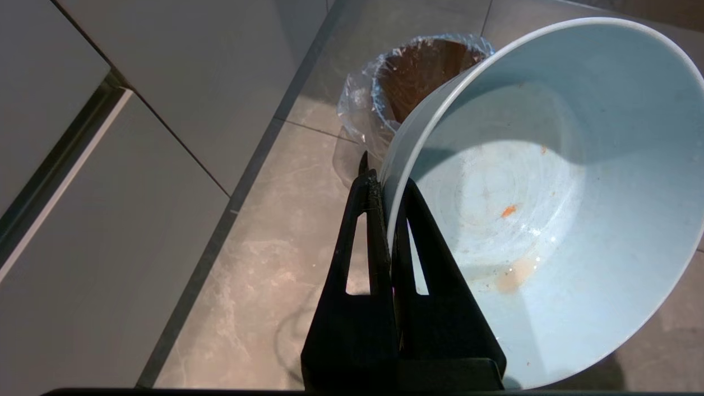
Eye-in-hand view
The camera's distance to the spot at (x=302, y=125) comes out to eighty-seven centimetres.
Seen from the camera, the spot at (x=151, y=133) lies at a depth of forty-three centimetres.
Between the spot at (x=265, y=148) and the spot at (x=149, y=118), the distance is forty-three centimetres.
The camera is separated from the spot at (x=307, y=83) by ninety-one centimetres.
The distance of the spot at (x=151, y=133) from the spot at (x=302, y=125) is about forty-seven centimetres.
